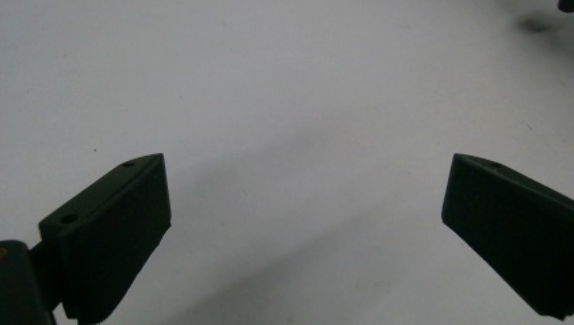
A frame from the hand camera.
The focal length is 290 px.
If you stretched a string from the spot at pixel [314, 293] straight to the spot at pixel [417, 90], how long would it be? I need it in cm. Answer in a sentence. Between the spot at pixel [314, 293] and the spot at pixel [417, 90], the distance is 14.9 cm.
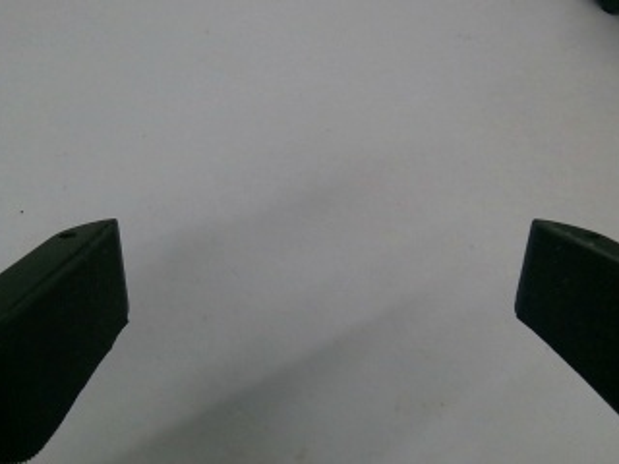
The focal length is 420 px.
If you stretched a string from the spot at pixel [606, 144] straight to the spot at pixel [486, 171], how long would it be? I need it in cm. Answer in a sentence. Between the spot at pixel [606, 144] and the spot at pixel [486, 171], the distance is 7.6 cm.
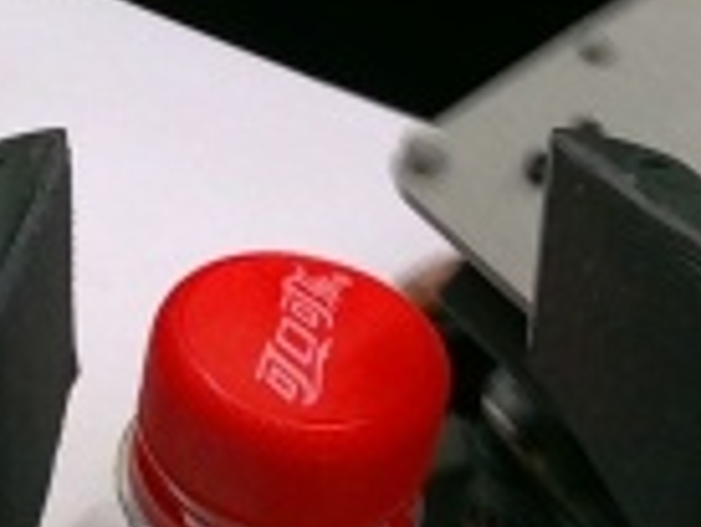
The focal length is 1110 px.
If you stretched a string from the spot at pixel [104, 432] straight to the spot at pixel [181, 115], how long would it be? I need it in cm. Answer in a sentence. Between the spot at pixel [104, 432] and the spot at pixel [181, 115], the distance is 19.2 cm.
